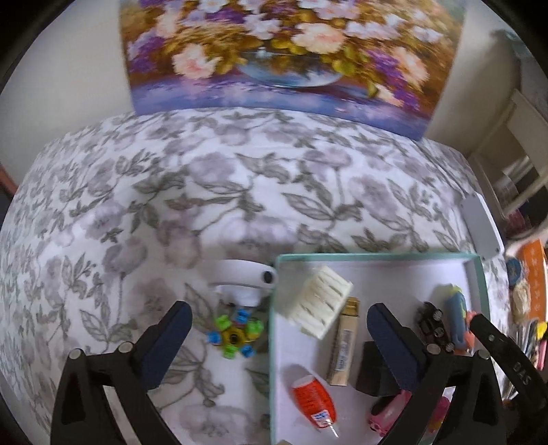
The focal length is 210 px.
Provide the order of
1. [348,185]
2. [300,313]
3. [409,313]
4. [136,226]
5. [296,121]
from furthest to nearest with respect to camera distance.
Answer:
[296,121] > [348,185] > [136,226] > [409,313] > [300,313]

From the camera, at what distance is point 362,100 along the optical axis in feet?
0.918

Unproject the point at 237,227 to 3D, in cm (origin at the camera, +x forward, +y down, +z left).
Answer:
(21.5, -1.4, 4.1)

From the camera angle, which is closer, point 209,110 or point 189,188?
point 189,188

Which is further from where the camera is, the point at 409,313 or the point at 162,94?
the point at 162,94

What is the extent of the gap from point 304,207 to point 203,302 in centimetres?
14.6

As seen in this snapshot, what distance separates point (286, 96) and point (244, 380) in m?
0.394

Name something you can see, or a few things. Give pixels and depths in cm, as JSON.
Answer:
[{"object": "red tube", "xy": [313, 401], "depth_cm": 13.5}, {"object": "spinner toy", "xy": [235, 334], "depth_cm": 14.7}]

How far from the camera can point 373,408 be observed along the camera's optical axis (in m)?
0.141

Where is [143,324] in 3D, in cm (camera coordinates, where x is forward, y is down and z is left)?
(16.8, 8.4, 13.4)

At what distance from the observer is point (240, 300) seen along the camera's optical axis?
17.7 centimetres

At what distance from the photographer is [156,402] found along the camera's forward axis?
13.6 centimetres

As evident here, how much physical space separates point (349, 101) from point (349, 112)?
0.022 metres

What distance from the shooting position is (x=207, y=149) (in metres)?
0.261

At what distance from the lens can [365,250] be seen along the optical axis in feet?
0.708

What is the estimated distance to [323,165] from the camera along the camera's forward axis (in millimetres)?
260

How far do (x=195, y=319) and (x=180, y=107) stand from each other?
1.188 ft

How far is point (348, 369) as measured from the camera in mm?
146
